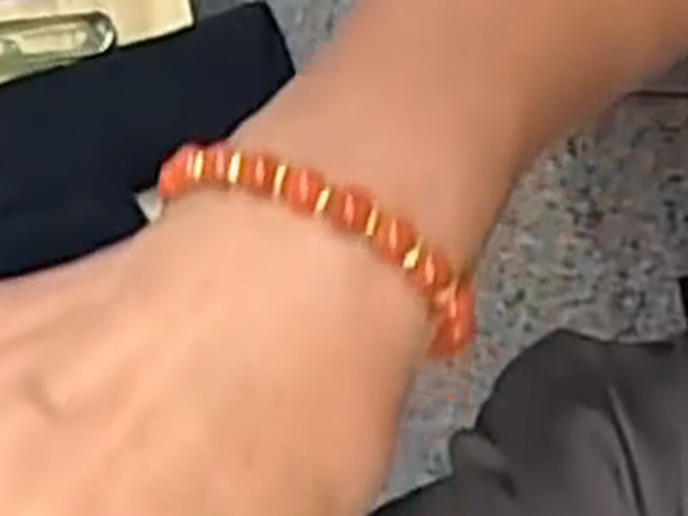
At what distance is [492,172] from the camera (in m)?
0.266

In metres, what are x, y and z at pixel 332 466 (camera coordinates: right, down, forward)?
(-0.002, 0.035, 0.239)

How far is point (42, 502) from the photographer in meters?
0.216

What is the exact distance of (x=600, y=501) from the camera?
520 mm

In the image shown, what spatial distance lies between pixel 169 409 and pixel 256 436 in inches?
0.61

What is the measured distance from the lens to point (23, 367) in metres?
0.235

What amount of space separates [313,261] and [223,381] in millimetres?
28

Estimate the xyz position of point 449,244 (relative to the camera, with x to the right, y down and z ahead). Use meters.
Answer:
(0.019, -0.003, 0.253)

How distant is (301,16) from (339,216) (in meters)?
1.066

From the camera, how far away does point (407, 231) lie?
0.247m

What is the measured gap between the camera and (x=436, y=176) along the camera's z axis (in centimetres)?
26.0

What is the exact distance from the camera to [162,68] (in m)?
0.464

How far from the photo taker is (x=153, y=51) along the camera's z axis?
0.464 meters

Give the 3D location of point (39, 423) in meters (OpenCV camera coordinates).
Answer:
(-0.050, 0.027, 0.226)

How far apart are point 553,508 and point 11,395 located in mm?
333

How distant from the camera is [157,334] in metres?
0.236

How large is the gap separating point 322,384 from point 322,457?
1.2 centimetres
